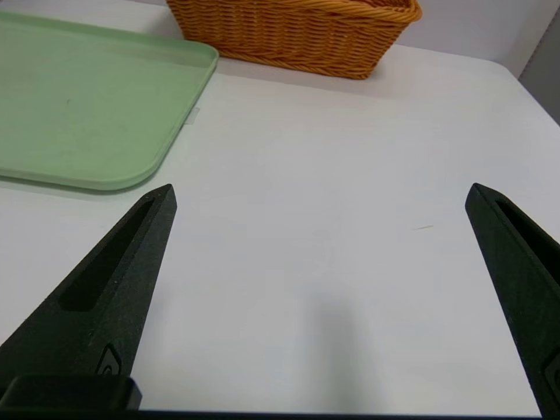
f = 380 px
- If you measured straight from the bare white tabletop located at x=319, y=175 to the flat pale green plastic tray located at x=39, y=105 with a ruler, what would you get?
1) 6.8 cm
2) 24.5 cm
3) 12.9 cm
4) 3.6 cm
- 2)
- From the camera's point of view, how much farther is the orange woven wicker basket located at x=296, y=35 than the bare white tabletop located at x=319, y=175?
1) 7.1 cm
2) 10.6 cm
- 2)
- Is the separation between the flat pale green plastic tray located at x=39, y=105 and the camera under 50 cm?
1) Yes
2) No
- 1)
